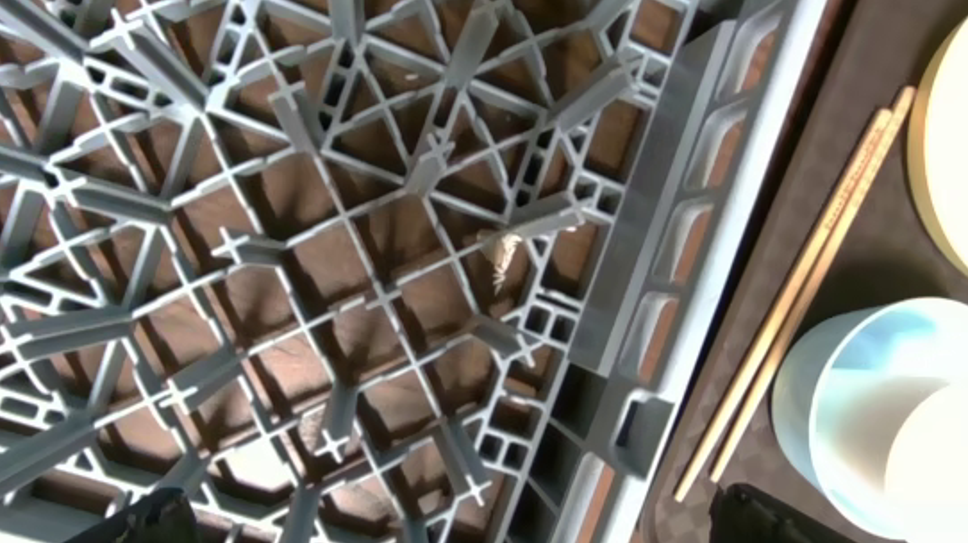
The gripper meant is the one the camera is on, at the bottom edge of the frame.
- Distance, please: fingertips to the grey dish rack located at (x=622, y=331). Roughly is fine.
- 0.18m
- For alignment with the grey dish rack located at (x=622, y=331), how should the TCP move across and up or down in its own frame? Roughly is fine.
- right 0.07m and down 0.05m
